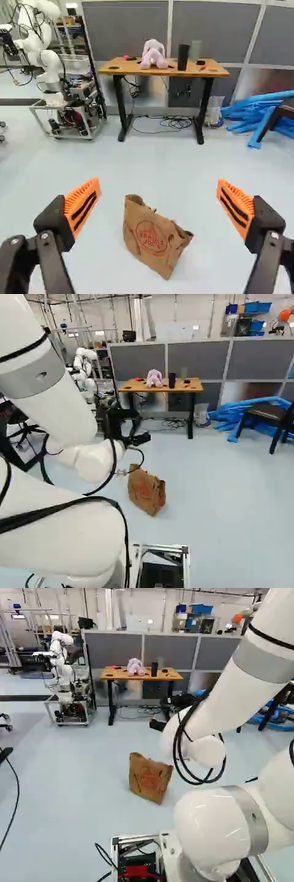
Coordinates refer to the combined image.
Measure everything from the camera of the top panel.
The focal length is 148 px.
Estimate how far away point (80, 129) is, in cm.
154.4
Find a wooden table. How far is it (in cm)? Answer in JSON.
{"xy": [134, 69], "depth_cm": 123.7}
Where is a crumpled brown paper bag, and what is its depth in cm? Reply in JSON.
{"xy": [155, 238], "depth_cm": 74.9}
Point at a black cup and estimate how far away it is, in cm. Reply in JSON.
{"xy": [183, 57], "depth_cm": 118.3}
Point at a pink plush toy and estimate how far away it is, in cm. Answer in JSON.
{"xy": [153, 54], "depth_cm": 118.3}
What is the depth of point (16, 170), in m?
1.33
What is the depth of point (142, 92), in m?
1.87
